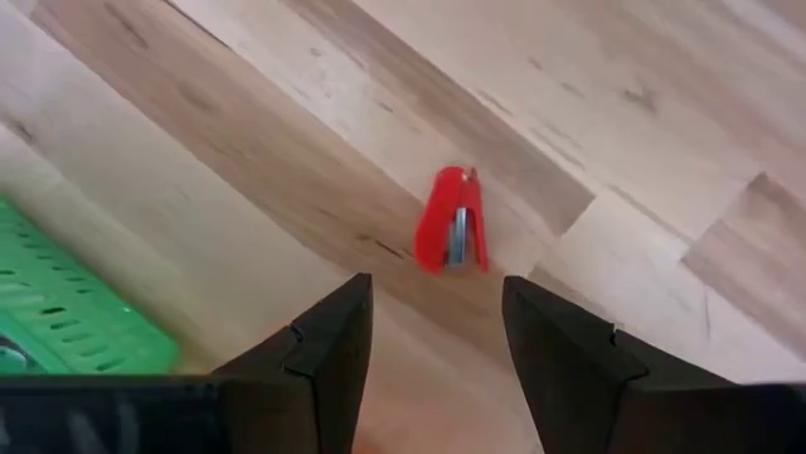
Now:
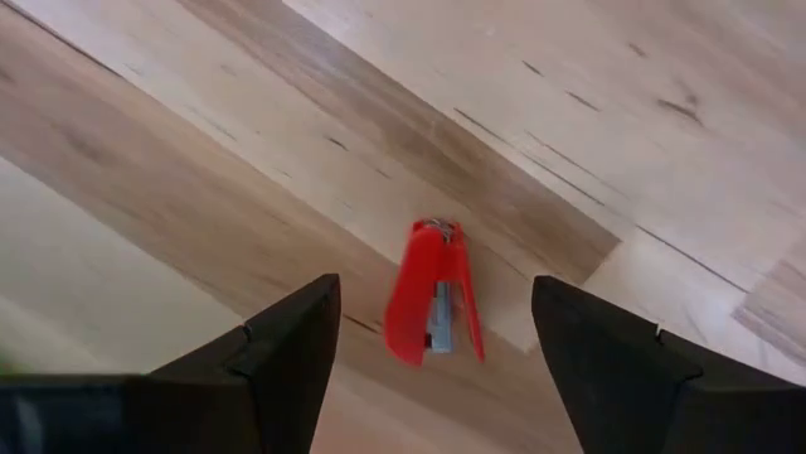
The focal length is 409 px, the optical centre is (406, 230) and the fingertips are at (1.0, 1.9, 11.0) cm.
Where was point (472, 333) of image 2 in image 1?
[480, 260]
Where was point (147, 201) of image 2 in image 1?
[235, 142]
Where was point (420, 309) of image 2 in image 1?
[442, 233]
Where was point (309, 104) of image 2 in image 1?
[369, 78]
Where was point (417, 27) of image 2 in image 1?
[453, 28]
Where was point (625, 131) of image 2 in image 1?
[600, 114]
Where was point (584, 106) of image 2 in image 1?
[573, 94]
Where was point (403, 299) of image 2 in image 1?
[428, 227]
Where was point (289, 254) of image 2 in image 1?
[340, 189]
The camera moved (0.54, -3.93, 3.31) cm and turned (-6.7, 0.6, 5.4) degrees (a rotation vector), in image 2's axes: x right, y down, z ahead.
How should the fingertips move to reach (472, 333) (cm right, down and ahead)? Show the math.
In image 1: (480, 260)
Lens distortion: small
Without the rotation = (480, 260) rotated by (6.7, -0.6, -5.4) degrees = (476, 205)
Disparity in y = 205 - 333 = -128 px
Pixels from centre = 205 - 230 = -25 px
Depth = (focal length · move down - pixels from centre · move ahead) / disparity = (409 · (-3.93) - (-25) · 3.31) / (-128) = (-1607.37 - (-82.75)) / (-128) = -1524.62 / (-128) = 11.9 cm
Right of the camera = (x - centre x) · depth / focal length = (472 - 406) · 11.9 / 409 = 1.9 cm
Down from the camera = (y - centre y) · depth / focal length = (333 - 230) · 11.9 / 409 = 3.0 cm
From the fingertips = (right, down, depth) - fingertips = (1.9, 3.0, 11.9) - (1.0, 1.9, 11.0) = (0.9, 1.1, 0.9) cm
Is that point where the fingertips would close? maybe
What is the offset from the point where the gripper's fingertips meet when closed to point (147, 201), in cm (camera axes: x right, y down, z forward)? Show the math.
In image 1: (235, 142)
Lens distortion: small
Without the rotation = (235, 142) rotated by (6.7, -0.6, -5.4) degrees = (215, 108)
Disparity in y = 108 - 201 = -93 px
Pixels from centre = 108 - 230 = -122 px
Depth = (focal length · move down - pixels from centre · move ahead) / disparity = (409 · (-3.93) - (-122) · 3.31) / (-93) = (-1607.37 - (-403.82)) / (-93) = -1203.55 / (-93) = 12.9 cm
Right of the camera = (x - centre x) · depth / focal length = (147 - 406) · 12.9 / 409 = -8.2 cm
Down from the camera = (y - centre y) · depth / focal length = (201 - 230) · 12.9 / 409 = -0.9 cm
From the fingertips = (right, down, depth) - fingertips = (-8.2, -0.9, 12.9) - (1.0, 1.9, 11.0) = (-9.2, -2.8, 1.9) cm
Is that point where the fingertips would close? no
